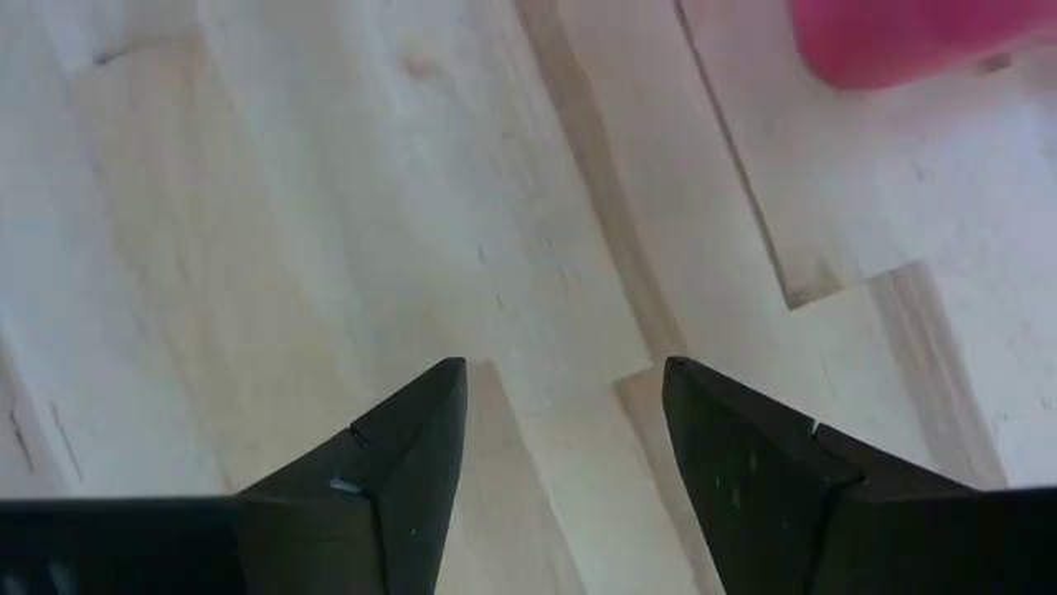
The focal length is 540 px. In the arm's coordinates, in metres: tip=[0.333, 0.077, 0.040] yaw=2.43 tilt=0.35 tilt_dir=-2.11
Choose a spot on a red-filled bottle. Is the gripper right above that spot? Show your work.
Red-filled bottle: at (876, 43)
Where the gripper would land: (573, 358)
Gap right in the image ≈ 0.072 m
Gap up in the image ≈ 0.080 m
Image right, in the arm's axes = (cos(yaw), sin(yaw)) = (cos(2.43), sin(2.43)) = (-0.757, 0.653)
Image up, in the arm's axes = (-sin(yaw), cos(yaw)) = (-0.653, -0.757)
Move = gap right * image right + gap up * image up = 0.072 * (-0.757, 0.653) + 0.080 * (-0.653, -0.757) = (-0.107, -0.014) m
New position = tip + move = (0.333, 0.077) + (-0.107, -0.014) = (0.226, 0.063) m
Length of the move = sqrt((-0.107)^2 + (-0.014)^2) = 0.108 m
Lined up (within 0.02 m)? 0.108 >= 0.02, so no
